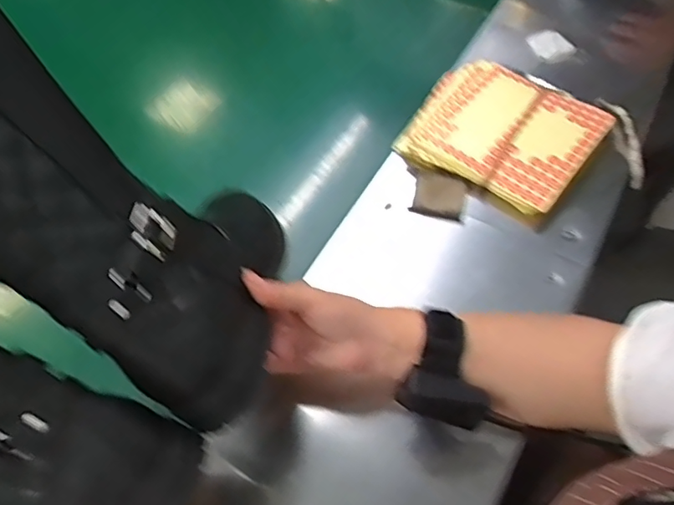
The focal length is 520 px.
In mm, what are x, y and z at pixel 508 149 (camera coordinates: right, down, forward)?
(190, -115, 583)

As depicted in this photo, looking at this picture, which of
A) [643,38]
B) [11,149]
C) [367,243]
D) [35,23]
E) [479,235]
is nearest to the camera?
[11,149]

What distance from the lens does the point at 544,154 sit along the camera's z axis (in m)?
0.581

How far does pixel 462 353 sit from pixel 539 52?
0.495 metres

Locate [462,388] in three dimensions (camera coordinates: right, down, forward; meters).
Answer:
(0.096, 0.104, 0.401)

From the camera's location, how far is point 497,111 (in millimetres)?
608

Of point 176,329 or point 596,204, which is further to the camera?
point 596,204

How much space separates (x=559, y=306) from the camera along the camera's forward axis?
0.534 metres

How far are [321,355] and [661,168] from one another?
3.537 feet

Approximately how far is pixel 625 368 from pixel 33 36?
1.335m

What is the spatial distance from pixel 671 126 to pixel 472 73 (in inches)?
25.12

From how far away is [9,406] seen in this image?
0.878 feet

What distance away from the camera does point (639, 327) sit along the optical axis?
416 mm

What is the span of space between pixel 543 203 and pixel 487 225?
6.1cm

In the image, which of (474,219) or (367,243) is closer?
(474,219)

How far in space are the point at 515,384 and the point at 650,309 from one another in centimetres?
12.5

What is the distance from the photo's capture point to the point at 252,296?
0.383m

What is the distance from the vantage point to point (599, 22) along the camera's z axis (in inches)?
36.67

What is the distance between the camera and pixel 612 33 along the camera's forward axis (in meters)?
0.905

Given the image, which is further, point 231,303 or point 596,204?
point 596,204

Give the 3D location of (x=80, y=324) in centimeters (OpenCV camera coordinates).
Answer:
(-14.5, 4.1, 29.8)

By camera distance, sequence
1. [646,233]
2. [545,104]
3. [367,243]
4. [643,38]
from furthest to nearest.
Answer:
1. [646,233]
2. [643,38]
3. [367,243]
4. [545,104]

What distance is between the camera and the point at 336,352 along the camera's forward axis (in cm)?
42.3
